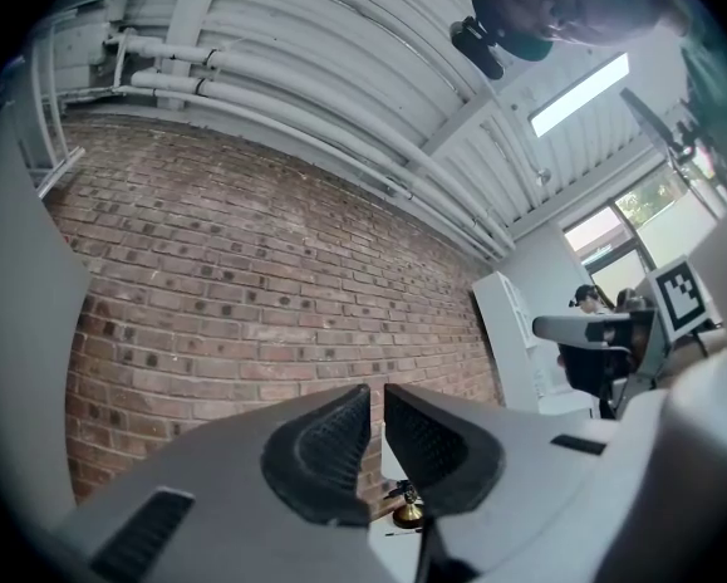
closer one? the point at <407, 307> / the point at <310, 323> The point at <310, 323>.
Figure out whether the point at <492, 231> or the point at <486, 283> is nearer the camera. The point at <486, 283>.
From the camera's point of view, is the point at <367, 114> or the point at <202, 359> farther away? The point at <367, 114>.
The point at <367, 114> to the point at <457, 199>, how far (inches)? About 44.4 inches.
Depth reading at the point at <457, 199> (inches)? About 60.6 inches.
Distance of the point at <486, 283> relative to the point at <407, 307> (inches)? About 35.1 inches.
